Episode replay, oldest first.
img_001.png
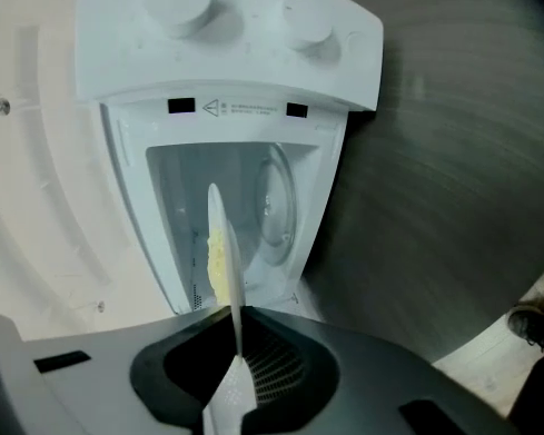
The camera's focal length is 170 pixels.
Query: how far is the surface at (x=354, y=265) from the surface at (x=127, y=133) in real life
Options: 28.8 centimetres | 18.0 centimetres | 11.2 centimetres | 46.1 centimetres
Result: 28.8 centimetres
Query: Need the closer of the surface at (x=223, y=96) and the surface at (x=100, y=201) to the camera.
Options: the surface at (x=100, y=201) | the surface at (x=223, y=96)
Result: the surface at (x=223, y=96)
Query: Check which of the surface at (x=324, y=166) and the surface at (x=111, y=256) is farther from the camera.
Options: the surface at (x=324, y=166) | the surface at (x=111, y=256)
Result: the surface at (x=111, y=256)
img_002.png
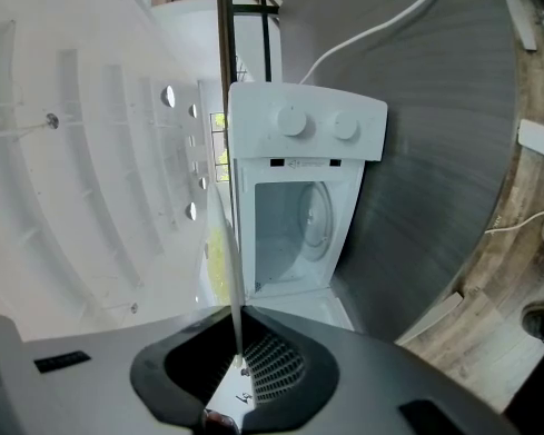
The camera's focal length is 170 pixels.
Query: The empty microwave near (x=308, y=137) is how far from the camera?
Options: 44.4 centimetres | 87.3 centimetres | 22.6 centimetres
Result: 22.6 centimetres
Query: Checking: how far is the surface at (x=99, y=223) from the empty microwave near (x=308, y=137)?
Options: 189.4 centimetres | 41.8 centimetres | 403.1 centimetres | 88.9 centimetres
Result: 403.1 centimetres
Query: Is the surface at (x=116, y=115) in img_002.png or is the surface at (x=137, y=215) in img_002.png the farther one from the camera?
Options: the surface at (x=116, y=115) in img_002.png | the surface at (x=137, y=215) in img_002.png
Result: the surface at (x=137, y=215) in img_002.png
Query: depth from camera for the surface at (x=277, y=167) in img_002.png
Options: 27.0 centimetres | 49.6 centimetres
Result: 27.0 centimetres
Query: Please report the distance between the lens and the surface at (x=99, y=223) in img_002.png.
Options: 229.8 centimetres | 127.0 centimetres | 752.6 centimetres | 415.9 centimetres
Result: 229.8 centimetres
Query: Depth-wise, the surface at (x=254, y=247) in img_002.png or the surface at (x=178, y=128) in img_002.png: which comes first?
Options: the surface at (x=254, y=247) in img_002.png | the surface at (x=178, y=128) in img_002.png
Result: the surface at (x=254, y=247) in img_002.png
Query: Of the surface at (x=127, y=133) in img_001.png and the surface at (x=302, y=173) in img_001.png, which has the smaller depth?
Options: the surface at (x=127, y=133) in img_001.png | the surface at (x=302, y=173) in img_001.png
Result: the surface at (x=127, y=133) in img_001.png
